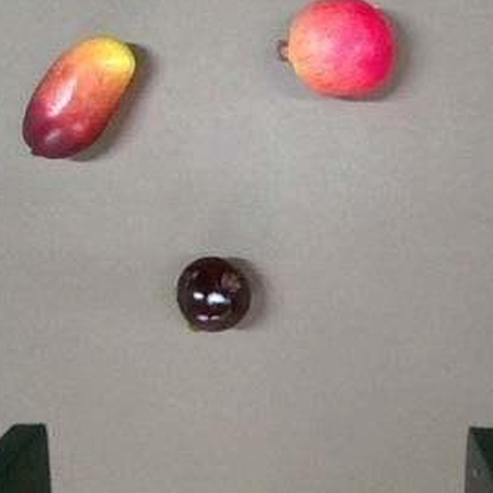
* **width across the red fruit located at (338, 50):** 3 in
